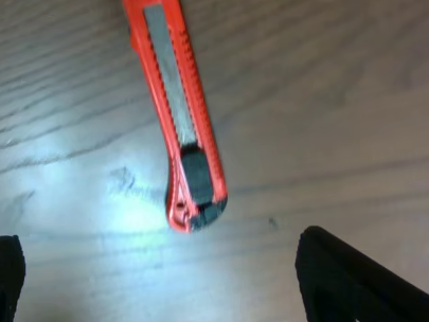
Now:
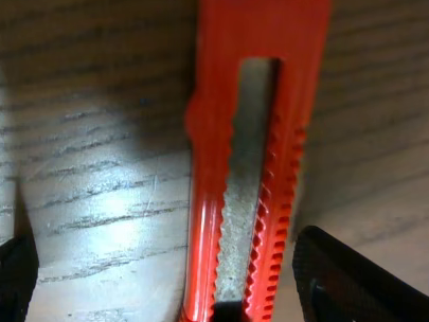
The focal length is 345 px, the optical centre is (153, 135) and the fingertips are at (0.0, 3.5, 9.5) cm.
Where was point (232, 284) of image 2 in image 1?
[186, 131]
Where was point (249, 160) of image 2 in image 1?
[167, 54]
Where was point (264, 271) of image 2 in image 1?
[198, 115]
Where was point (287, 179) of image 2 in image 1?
[187, 60]
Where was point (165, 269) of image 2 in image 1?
[146, 136]
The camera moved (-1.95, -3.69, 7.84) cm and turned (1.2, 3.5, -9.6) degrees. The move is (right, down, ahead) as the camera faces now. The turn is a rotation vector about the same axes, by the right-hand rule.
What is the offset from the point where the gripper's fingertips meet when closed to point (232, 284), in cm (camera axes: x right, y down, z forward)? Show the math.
In image 1: (186, 131)
Lens distortion: small
Corrected for the turn = (186, 131) rotated by (-1.2, -3.5, 9.6) degrees = (165, 142)
Disparity in y = 142 − 284 = -142 px
Pixels from centre = 142 − 135 = 7 px
Depth = (focal length × move down − pixels from centre × move ahead) / disparity = (345 × (-3.69) − 7 × 7.84) / (-142) = (-1273.05 − 54.88) / (-142) = -1327.93 / (-142) = 9.4 cm
Right of the camera = (x − centre x) × depth / focal length = (232 − 153) × 9.4 / 345 = 2.2 cm
Down from the camera = (y − centre y) × depth / focal length = (284 − 135) × 9.4 / 345 = 4.1 cm
Offset = (right, down, depth) − fingertips = (2.2, 4.1, 9.4) − (0.0, 3.5, 9.5) = (2.2, 0.6, -0.1) cm
Would closing now pinch that exact spot? maybe
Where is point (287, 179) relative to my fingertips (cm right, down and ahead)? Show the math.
In image 1: (187, 60)
Lens distortion: small
Corrected for the turn = (187, 60) rotated by (-1.2, -3.5, 9.6) degrees = (177, 73)
Disparity in x = 177 − 287 = -110 px
Pixels from centre = 177 − 153 = 24 px
Depth = (focal length × move right − pixels from centre × move ahead) / disparity = (345 × (-1.95) − 24 × 7.84) / (-110) = (-672.75 − 188.16) / (-110) = -860.91 / (-110) = 7.8 cm
Right of the camera = (x − centre x) × depth / focal length = (287 − 153) × 7.8 / 345 = 3.0 cm
Down from the camera = (y − centre y) × depth / focal length = (179 − 135) × 7.8 / 345 = 1.0 cm
Offset = (right, down, depth) − fingertips = (3.0, 1.0, 7.8) − (0.0, 3.5, 9.5) = (3.0, -2.5, -1.7) cm
Would closing now pinch that exact spot? no
